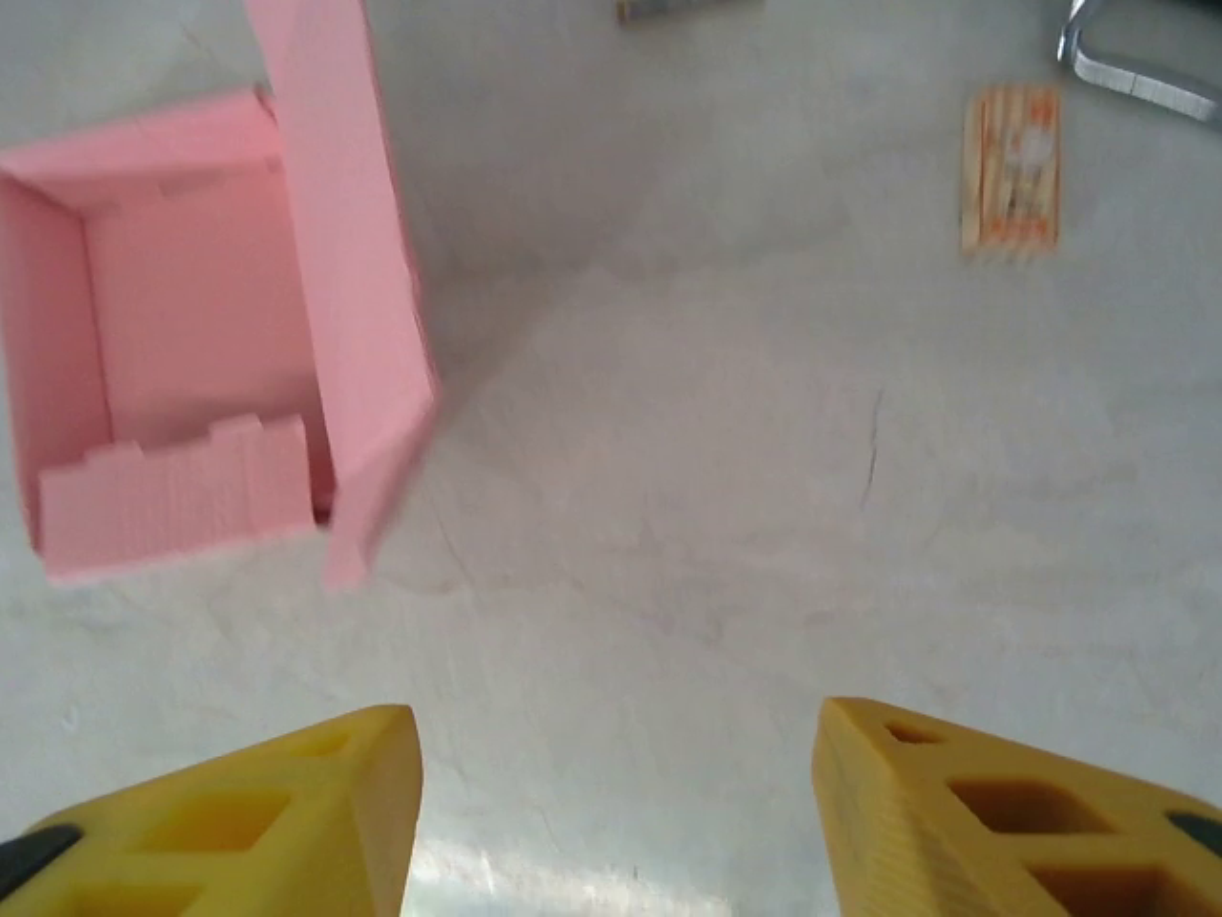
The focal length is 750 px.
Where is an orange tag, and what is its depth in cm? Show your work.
Position in the image: (1011, 170)
Endpoints: (1011, 85), (1011, 253)
Size in the image = 253 − 85 = 168 px
Real size ≈ 6.3 cm
Depth = focal length × real size ÷ size in the image = 750 × 6.3 ÷ 168 = 28.1 cm
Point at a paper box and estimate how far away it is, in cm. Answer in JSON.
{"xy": [186, 344], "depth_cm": 30.3}
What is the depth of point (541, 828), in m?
0.275
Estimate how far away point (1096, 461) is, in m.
0.269
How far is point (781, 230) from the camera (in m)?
0.287
